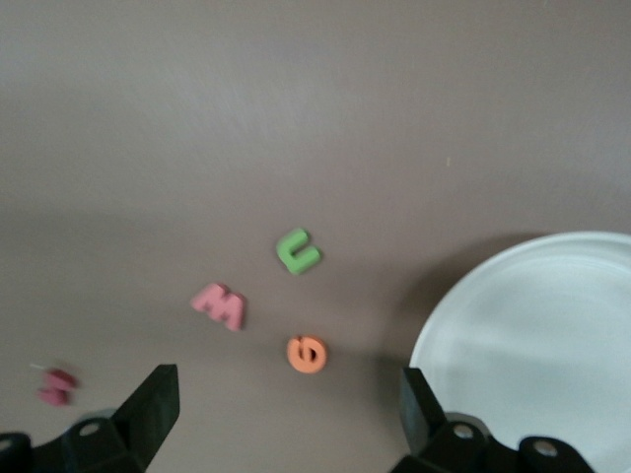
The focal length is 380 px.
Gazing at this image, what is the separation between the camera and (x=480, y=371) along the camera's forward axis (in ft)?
0.824

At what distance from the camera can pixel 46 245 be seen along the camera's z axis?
28.7 centimetres

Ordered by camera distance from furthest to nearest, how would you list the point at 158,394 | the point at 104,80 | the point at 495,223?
the point at 104,80, the point at 495,223, the point at 158,394

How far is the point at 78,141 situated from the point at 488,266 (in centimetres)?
29.3

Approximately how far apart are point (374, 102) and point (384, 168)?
0.042 m

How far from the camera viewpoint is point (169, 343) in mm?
284

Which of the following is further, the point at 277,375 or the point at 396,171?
the point at 277,375

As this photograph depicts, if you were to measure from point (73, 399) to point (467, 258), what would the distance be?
31.7 centimetres

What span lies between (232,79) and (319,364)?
0.204 m

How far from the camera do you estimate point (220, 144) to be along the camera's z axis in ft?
0.858

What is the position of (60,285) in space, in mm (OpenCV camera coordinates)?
(-197, 36, 289)

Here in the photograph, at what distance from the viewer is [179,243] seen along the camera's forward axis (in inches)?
10.76

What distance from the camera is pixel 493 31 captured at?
0.763ft

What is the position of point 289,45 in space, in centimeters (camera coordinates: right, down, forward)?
(-1.9, -12.6, 24.9)

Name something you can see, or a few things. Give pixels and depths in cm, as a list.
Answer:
- beige plate [552,325]: 24.3 cm

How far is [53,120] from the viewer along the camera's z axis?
0.901ft

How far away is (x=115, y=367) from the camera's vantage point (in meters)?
0.291

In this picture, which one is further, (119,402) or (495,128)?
(119,402)
